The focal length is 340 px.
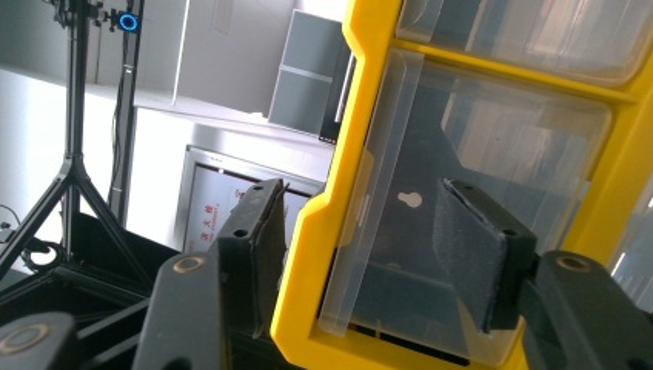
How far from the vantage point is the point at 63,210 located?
50.86 inches

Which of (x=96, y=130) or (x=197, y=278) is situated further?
(x=96, y=130)

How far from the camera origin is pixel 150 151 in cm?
149.7

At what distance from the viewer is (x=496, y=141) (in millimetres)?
123

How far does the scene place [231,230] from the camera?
76 millimetres

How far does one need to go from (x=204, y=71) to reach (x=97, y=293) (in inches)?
57.86

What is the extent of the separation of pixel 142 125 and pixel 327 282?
5.295ft

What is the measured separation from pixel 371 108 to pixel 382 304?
3.28 inches

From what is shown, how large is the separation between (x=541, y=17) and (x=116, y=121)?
5.584 feet

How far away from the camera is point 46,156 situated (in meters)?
1.503

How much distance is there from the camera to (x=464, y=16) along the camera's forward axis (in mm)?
114

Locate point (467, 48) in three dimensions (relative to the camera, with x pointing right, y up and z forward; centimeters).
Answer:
(4.9, 4.8, 11.6)

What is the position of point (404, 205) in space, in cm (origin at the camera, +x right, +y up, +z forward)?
(3.1, -0.8, 13.3)

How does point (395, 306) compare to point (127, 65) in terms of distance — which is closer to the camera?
point (395, 306)

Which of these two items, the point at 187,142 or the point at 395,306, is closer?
the point at 395,306

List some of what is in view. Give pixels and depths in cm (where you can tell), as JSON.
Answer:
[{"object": "yellow side post", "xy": [339, 154], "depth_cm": 12.2}, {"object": "clear drawer", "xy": [495, 130]}]

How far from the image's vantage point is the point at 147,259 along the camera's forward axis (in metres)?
1.297

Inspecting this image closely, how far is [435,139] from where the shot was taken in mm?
125
